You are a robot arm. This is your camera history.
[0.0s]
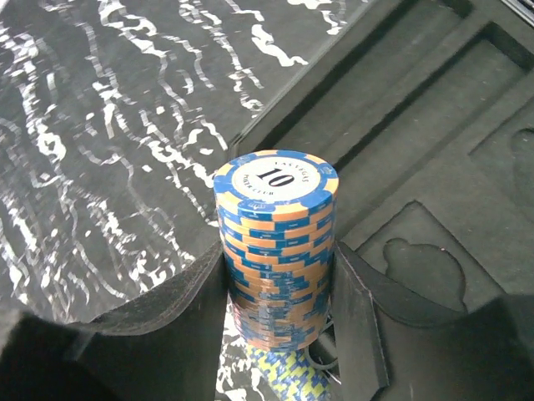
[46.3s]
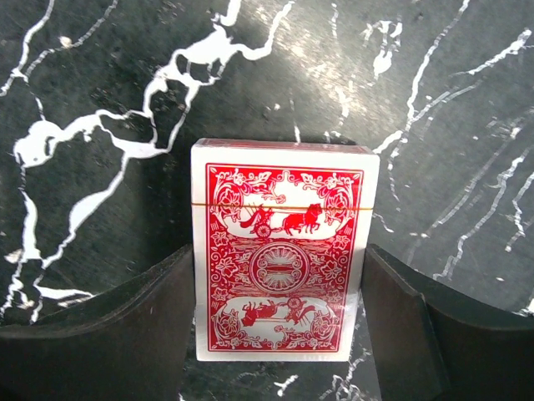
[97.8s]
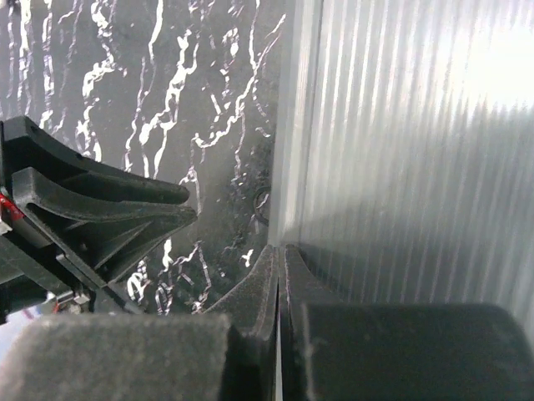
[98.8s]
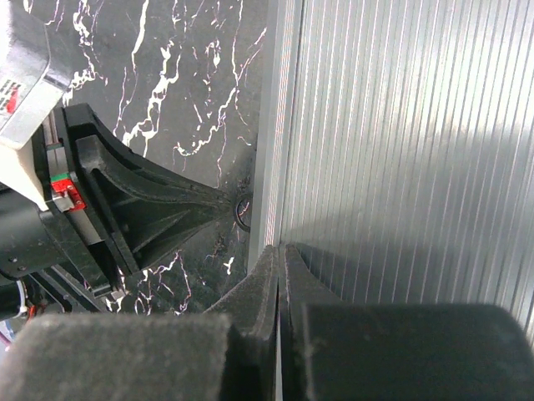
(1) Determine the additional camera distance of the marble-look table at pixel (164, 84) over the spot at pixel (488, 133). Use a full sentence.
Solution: Taking the spot at pixel (488, 133) as the reference, the marble-look table at pixel (164, 84) is farther away by 20.8 centimeters.
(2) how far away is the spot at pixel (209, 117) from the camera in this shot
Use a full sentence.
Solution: The distance between the camera and the spot at pixel (209, 117) comes out to 29.5 centimeters.
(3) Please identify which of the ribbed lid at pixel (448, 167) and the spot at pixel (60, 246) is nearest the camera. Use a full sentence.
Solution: From the camera's viewpoint, the closer of the ribbed lid at pixel (448, 167) and the spot at pixel (60, 246) is the ribbed lid at pixel (448, 167).
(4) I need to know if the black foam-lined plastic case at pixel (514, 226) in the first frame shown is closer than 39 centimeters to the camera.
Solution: Yes
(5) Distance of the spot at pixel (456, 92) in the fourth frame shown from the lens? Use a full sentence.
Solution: Measured from the camera, the spot at pixel (456, 92) in the fourth frame shown is 11.2 centimeters away.
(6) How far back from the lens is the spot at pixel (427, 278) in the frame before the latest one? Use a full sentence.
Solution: Along the camera's viewing axis, the spot at pixel (427, 278) in the frame before the latest one is 12.0 centimeters out.
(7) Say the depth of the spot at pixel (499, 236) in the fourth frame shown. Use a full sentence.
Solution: From where the picture was taken, the spot at pixel (499, 236) in the fourth frame shown is about 11.0 centimeters away.
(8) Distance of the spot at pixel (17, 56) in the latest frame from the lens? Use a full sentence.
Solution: The z-distance from the camera to the spot at pixel (17, 56) in the latest frame is 12.9 centimeters.
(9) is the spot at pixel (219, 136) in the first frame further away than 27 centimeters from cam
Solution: Yes
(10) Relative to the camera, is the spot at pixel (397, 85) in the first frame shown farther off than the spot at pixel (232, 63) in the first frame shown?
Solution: No
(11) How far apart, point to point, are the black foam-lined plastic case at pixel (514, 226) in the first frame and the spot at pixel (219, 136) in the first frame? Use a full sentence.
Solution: In the real scene, the black foam-lined plastic case at pixel (514, 226) in the first frame and the spot at pixel (219, 136) in the first frame are separated by 24.6 centimeters, point to point.
